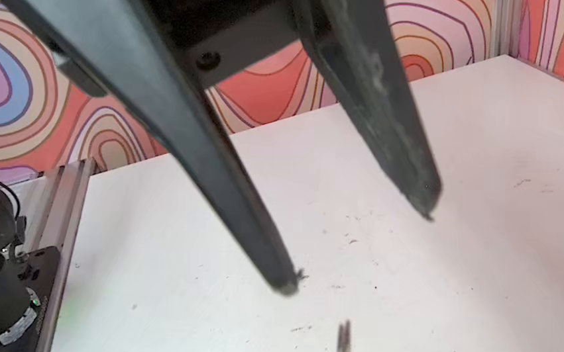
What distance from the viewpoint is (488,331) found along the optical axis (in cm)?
33.6

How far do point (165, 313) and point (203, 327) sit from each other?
46 mm

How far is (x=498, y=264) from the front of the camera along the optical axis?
385 mm

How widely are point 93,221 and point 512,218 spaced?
488 millimetres

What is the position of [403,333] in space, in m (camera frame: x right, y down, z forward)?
(0.100, 0.121, 0.351)

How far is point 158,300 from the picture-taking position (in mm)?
444

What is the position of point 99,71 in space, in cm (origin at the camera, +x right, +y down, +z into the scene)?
(-3.3, -1.8, 8.7)

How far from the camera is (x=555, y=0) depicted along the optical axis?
0.658 m

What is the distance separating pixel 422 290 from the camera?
0.382 meters

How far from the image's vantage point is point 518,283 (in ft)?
1.196

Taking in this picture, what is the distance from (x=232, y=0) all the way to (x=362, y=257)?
13.24 inches

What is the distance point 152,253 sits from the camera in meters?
0.503

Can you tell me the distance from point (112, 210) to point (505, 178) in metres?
0.478

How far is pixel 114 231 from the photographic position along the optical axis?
55.2 cm

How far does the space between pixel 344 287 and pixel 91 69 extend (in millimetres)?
349

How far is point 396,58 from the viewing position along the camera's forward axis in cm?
8.4

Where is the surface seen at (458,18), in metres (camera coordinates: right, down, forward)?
(0.309, -0.257, 0.747)
